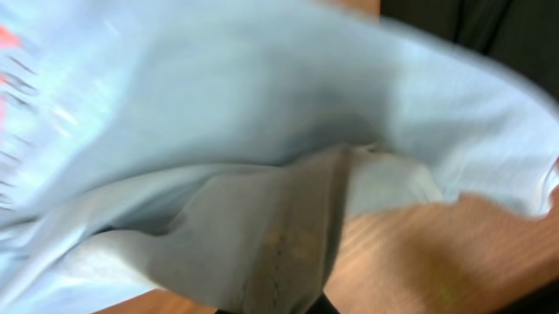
- point (231, 166) distance to camera: 239 mm
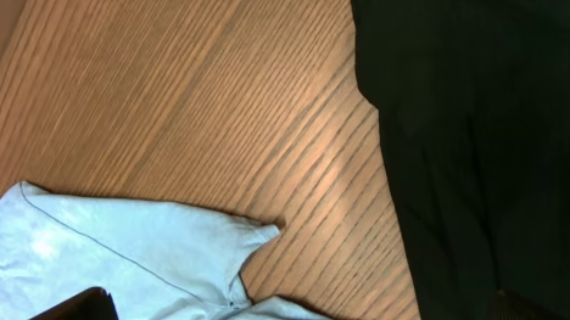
- point (191, 161) distance to camera: 318 mm
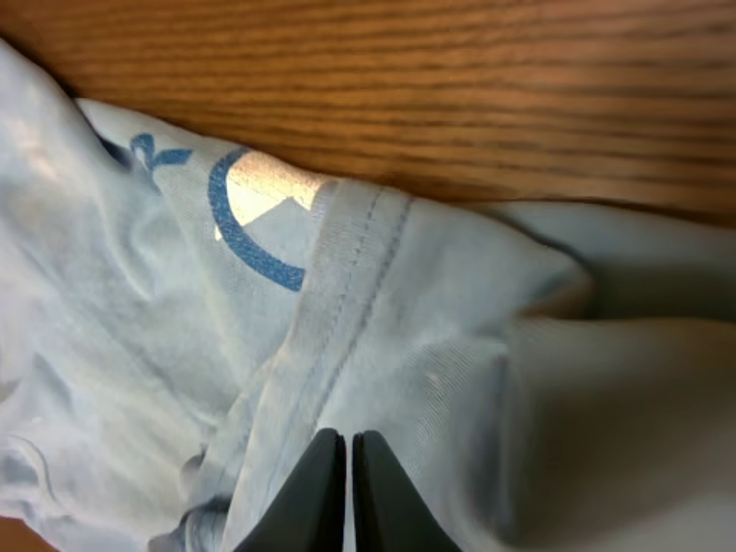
- point (65, 172) distance to camera: 203 mm
